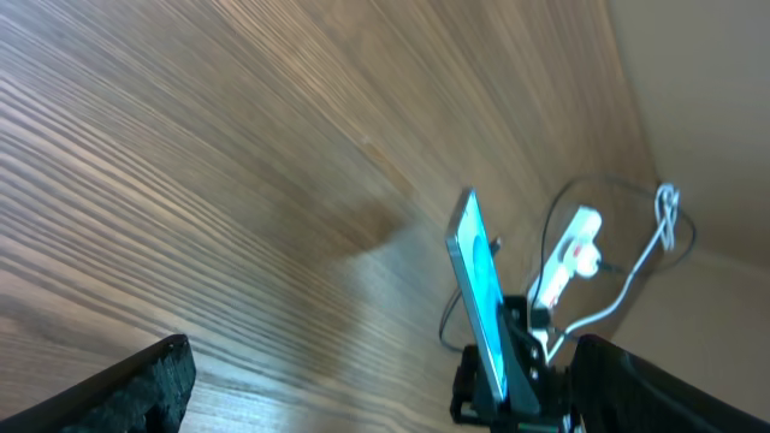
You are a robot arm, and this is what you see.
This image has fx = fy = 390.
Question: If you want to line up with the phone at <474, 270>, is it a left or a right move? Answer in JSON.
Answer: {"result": "right"}

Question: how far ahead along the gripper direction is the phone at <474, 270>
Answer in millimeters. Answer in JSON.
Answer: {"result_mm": 148}

